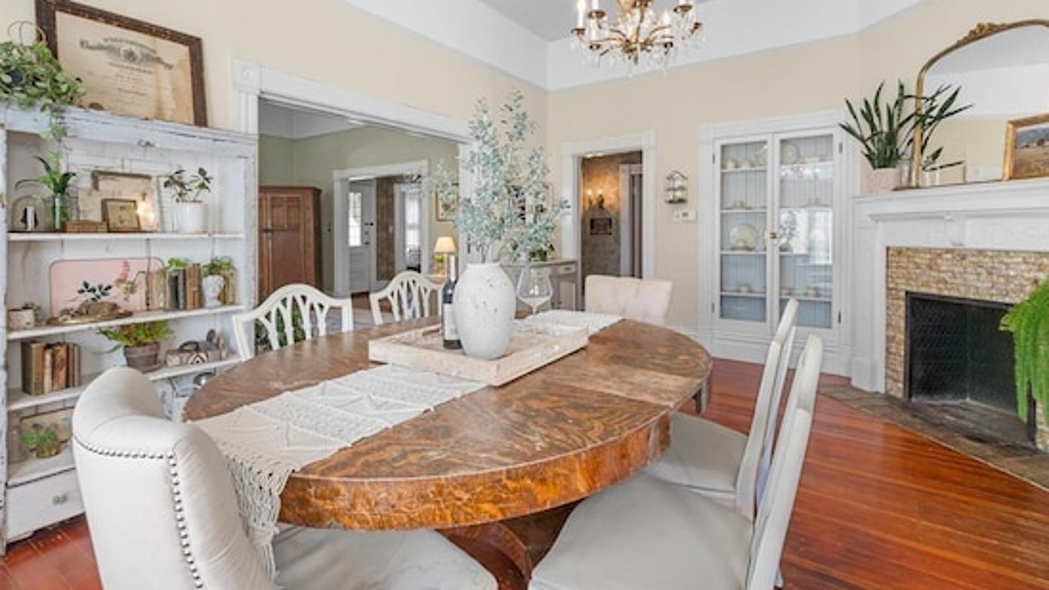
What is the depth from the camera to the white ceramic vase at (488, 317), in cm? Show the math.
Edges: (484, 262), (484, 360)
Physical size across the view ≈ 27.5 cm
Apparent size = 360 − 262 = 98 px
Focal length ≈ 510 px
Depth = focal length × physical size / apparent size = 510 × 27.5 / 98 = 143.1 cm
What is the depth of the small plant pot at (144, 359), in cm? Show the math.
Edges: (123, 355), (160, 355)
Physical size across the view ≈ 16.9 cm
Apparent size = 160 − 123 = 37 px
Depth = focal length × physical size / apparent size = 510 × 16.9 / 37 = 232.9 cm
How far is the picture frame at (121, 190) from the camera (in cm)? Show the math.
Edges: (91, 186), (157, 186)
Physical size across the view ≈ 30.9 cm
Apparent size = 157 − 91 = 66 px
Depth = focal length × physical size / apparent size = 510 × 30.9 / 66 = 238.8 cm
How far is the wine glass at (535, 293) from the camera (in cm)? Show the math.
Edges: (535, 266), (535, 314)
Physical size across the view ≈ 17.1 cm
Apparent size = 314 − 266 = 48 px
Depth = focal length × physical size / apparent size = 510 × 17.1 / 48 = 181.7 cm
